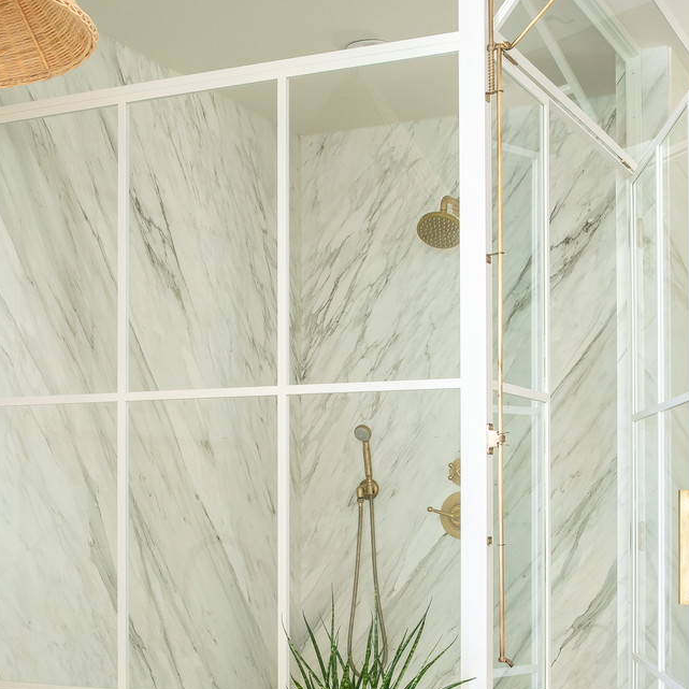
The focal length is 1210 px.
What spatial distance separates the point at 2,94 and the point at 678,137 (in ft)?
5.71

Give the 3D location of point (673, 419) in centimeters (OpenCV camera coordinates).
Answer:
(83, 19, 308)

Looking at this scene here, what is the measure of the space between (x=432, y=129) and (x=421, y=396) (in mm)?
585

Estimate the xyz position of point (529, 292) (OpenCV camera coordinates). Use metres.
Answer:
(0.43, -0.12, 2.84)

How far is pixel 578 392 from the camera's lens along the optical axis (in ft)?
11.9

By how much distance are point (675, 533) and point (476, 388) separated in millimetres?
819

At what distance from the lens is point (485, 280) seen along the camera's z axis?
2.60 metres

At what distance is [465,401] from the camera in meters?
2.58

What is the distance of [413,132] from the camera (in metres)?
2.69

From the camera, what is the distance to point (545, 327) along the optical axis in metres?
2.93

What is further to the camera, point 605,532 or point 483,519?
point 605,532

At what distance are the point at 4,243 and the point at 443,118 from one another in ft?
3.96

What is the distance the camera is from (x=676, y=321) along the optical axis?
124 inches

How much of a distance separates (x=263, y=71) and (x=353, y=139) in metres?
0.29

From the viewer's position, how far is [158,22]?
2985 millimetres

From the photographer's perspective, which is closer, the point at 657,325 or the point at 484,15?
the point at 484,15

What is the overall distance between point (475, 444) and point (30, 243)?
1288 millimetres

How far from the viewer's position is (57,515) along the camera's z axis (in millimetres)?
2978

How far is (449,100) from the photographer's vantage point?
267 centimetres

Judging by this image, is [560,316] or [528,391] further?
[560,316]

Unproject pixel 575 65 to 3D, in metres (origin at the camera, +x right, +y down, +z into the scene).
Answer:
(0.58, -0.70, 3.07)
